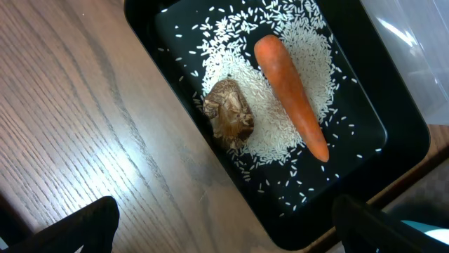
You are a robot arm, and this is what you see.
Does the carrot have a width larger than 1 cm? Yep
With the black tray at pixel (373, 101) as the goal, is the required motion of the carrot to the left or to the right in the image? Right
